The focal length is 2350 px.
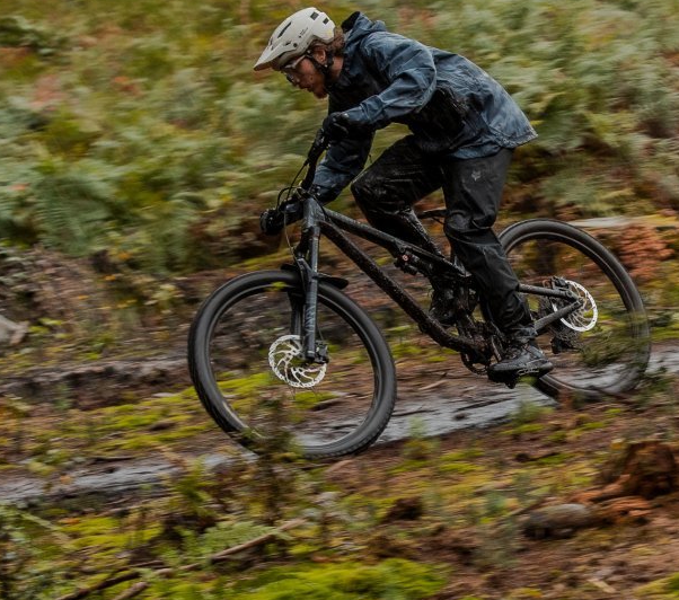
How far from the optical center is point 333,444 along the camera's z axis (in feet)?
39.2

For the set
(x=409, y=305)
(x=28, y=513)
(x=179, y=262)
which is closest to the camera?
(x=28, y=513)

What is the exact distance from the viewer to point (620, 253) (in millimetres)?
17710

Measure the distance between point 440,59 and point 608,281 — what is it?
2.10 meters

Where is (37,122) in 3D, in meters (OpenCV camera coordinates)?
(-2.88, -1.70, 22.41)

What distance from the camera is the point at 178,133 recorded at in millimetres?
21377

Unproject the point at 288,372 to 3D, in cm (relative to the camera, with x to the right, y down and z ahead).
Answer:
(-26, 37, 1203)

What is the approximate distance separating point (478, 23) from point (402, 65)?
1053 cm

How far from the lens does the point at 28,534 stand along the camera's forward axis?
33.9 ft

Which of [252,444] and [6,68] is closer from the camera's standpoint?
[252,444]

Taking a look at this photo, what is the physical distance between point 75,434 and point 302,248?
8.37ft

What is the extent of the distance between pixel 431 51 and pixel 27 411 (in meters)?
4.38

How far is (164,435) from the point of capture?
1366 centimetres

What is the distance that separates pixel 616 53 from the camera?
2116 cm

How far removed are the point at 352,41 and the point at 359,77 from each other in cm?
19

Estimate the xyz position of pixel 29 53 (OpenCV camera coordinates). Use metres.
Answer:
(-3.36, -2.67, 25.45)

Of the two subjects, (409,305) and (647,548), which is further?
(409,305)

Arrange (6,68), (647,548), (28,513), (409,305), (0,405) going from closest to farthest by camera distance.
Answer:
1. (647,548)
2. (28,513)
3. (409,305)
4. (0,405)
5. (6,68)

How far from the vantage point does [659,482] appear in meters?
9.73

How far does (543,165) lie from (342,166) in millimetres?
7258

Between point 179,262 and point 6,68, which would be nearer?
point 179,262

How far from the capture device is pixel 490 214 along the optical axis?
40.7ft

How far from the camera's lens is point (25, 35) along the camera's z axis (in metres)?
25.9
